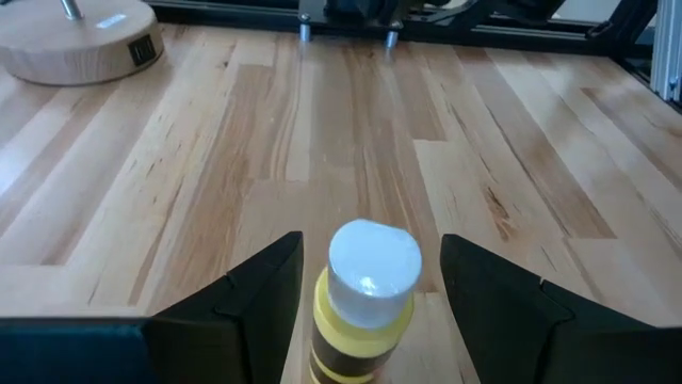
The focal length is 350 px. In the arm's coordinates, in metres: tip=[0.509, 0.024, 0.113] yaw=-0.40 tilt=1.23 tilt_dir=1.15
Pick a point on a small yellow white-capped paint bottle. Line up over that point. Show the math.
Small yellow white-capped paint bottle: pixel (361, 293)
Going straight down, the gripper lands at: (375, 254)
Error right in the picture ≈ -0.006 m
Error up in the picture ≈ -0.018 m
Picture right, in the arm's axes = (cos(yaw), sin(yaw)) = (cos(-0.40), sin(-0.40)) = (0.921, -0.389)
Picture up, in the arm's axes = (-sin(yaw), cos(yaw)) = (0.389, 0.921)
Move = error right * picture right + error up * picture up = -0.006 * (0.921, -0.389) + (-0.018) * (0.389, 0.921) = (-0.013, -0.014) m
Target = tip + move = (0.509, 0.024) + (-0.013, -0.014) = (0.496, 0.010) m
Length of the move = sqrt((-0.013)^2 + (-0.014)^2) = 0.019 m
Lined up already (within 0.02 m)? 0.019 < 0.02, so yes
